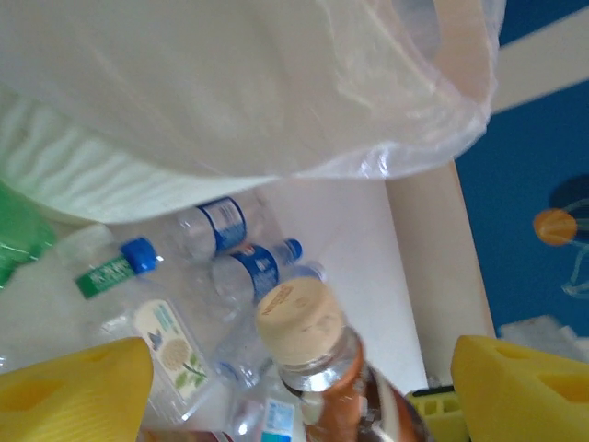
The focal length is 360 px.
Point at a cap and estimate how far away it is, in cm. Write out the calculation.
Pixel: (299, 317)
Edge pixels: (261, 338), (338, 304)
Size in the image = √((338 - 261)² + (338 - 304)²) = 84 px
Physical size ≈ 3.1 cm
Depth = focal length · physical size / size in the image = 360 · 3.1 / 84 = 13.3 cm
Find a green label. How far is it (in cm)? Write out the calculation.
Pixel: (113, 272)
Edge pixels: (99, 267), (110, 287)
Size in the image = √((110 - 99)² + (287 - 267)²) = 23 px
Physical size ≈ 1.7 cm
Depth = focal length · physical size / size in the image = 360 · 1.7 / 23 = 26.6 cm
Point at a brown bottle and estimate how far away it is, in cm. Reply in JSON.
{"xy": [351, 404], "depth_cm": 14.0}
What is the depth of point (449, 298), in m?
0.727
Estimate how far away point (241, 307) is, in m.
0.345
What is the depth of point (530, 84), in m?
0.632
